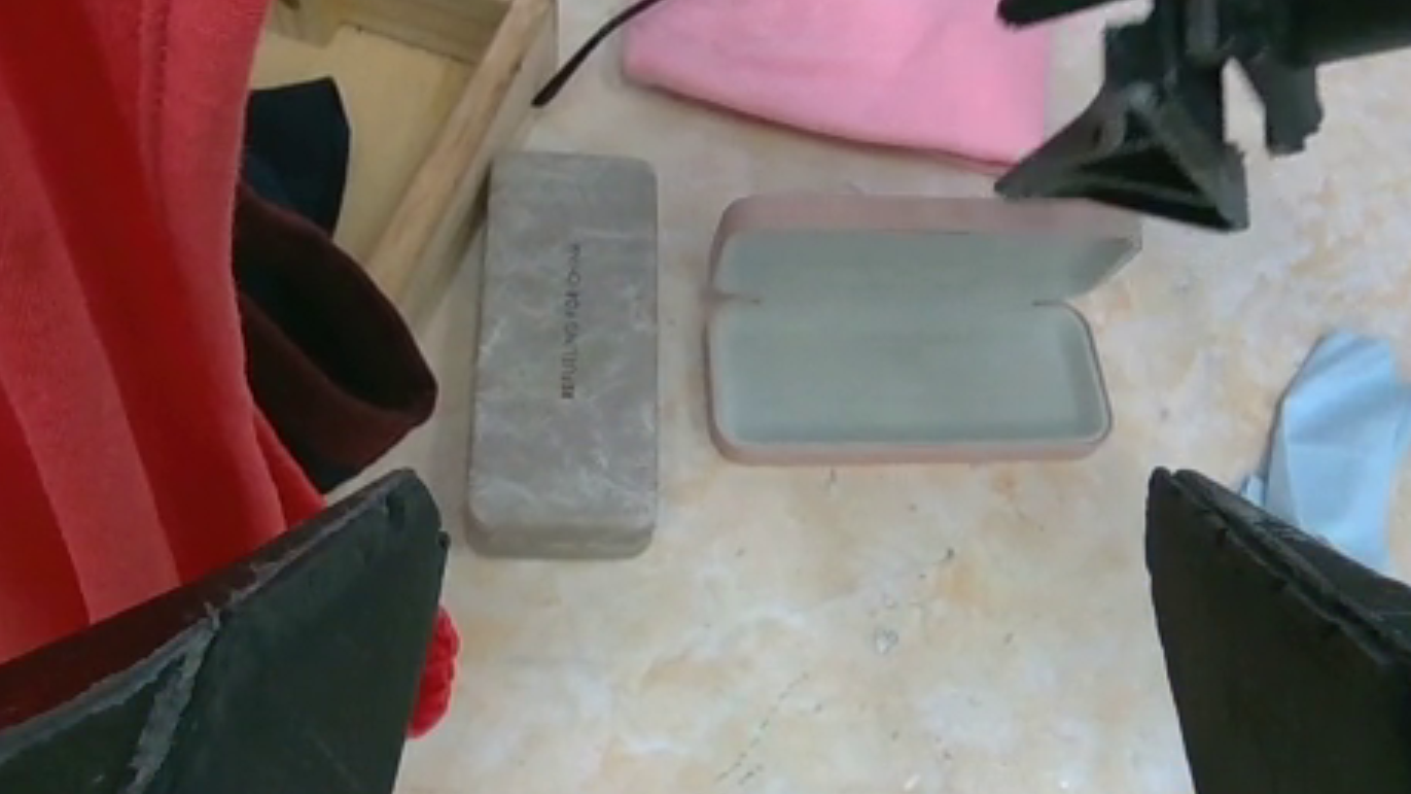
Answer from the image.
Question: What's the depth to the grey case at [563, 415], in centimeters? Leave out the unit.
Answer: 42.8

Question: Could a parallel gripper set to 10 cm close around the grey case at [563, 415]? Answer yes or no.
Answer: Yes.

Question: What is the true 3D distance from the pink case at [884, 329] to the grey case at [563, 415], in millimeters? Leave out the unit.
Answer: 148

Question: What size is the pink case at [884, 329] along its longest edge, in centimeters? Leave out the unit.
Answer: 16.6

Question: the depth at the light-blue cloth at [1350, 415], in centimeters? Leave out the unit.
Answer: 52.3

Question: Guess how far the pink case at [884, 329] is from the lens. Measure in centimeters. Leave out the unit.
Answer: 50.9

